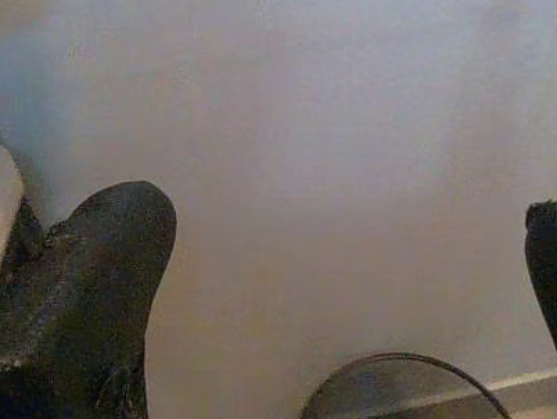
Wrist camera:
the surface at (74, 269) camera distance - 71 mm
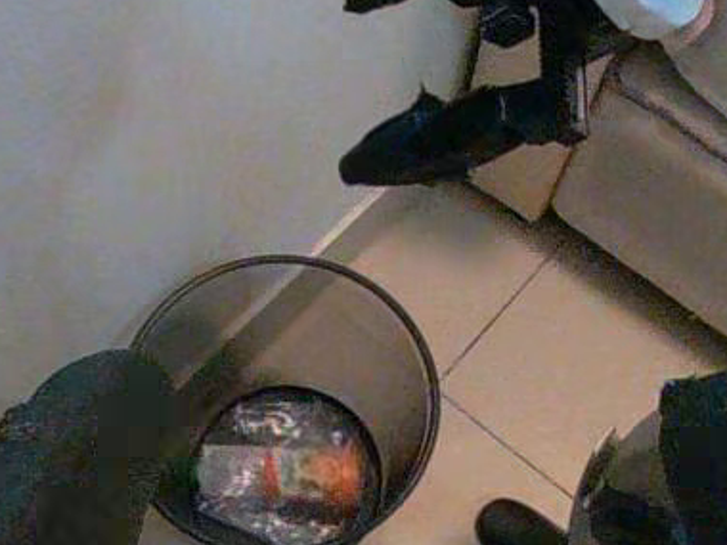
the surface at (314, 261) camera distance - 726 mm
